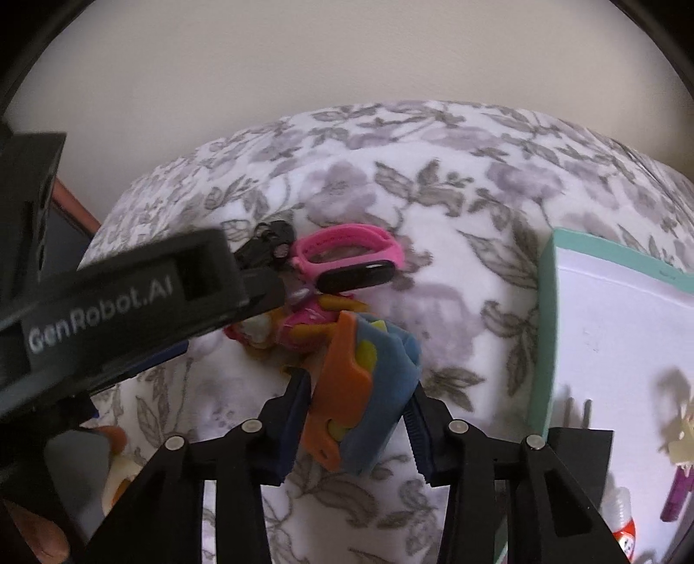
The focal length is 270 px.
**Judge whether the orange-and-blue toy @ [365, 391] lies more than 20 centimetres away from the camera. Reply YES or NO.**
NO.

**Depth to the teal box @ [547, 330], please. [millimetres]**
104 millimetres.

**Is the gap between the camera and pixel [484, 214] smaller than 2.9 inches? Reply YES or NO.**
NO.

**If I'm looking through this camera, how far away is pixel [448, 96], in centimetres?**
23.7 centimetres.

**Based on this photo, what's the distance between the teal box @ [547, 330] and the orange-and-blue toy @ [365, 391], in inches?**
3.6 inches.

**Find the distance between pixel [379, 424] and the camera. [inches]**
3.6 inches.

